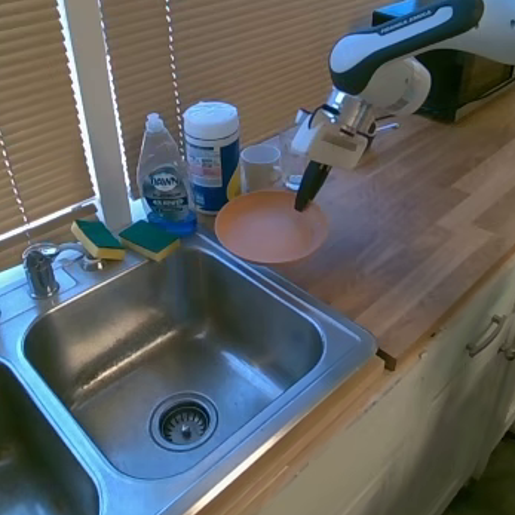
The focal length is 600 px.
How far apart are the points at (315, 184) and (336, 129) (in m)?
0.113
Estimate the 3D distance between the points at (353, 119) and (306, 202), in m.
0.177
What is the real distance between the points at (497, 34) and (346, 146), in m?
0.371
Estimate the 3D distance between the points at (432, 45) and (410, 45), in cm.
3.0
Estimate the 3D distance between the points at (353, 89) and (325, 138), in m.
0.134
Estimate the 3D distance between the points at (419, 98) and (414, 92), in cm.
1.6
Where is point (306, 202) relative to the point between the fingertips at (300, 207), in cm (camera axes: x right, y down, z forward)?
1.0, -0.9, -1.4
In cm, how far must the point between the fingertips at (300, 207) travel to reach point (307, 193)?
3.5
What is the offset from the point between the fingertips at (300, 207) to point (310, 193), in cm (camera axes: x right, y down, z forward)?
1.8, -2.5, -1.7
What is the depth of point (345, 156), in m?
1.109
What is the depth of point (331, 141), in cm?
104.8
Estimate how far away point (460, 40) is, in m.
0.809
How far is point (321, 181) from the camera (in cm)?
110.1
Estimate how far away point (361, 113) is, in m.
1.037
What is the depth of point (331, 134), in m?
1.041
